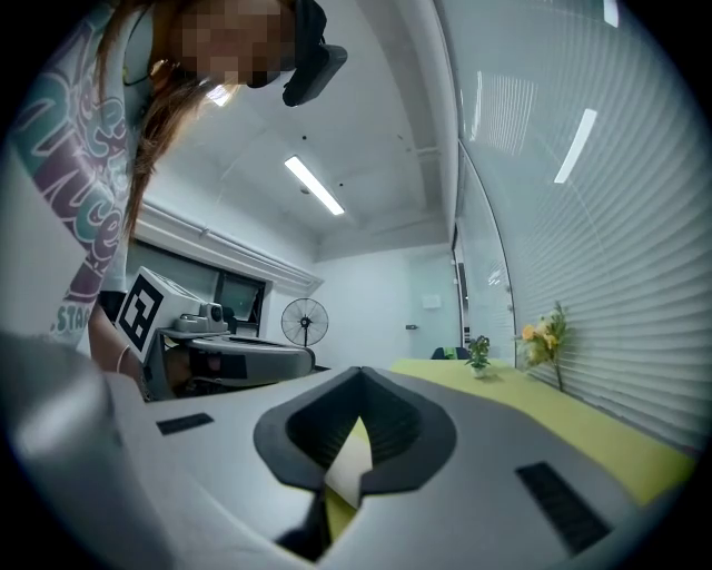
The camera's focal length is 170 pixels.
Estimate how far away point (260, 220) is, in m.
2.77
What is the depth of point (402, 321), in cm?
279.0
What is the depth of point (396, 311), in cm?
288.6
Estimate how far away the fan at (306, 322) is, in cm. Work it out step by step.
Real size ≈ 78.1 cm
Edges: (282, 322), (327, 322)
Size in the image = 327 − 282 = 45 px
Depth = focal length × real size ÷ size in the image = 170 × 78.1 ÷ 45 = 295.0 cm
